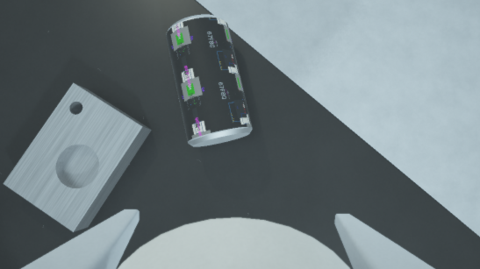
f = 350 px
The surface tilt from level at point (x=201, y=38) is 9 degrees.
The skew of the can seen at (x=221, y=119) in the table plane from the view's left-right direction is 77 degrees.
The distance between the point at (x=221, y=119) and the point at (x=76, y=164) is 0.17 meters.
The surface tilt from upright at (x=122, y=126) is 90 degrees.
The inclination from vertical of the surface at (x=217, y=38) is 52 degrees.
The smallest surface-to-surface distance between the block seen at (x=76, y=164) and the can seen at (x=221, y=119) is 0.04 meters.
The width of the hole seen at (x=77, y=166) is 0.04 meters.
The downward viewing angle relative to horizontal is 84 degrees.
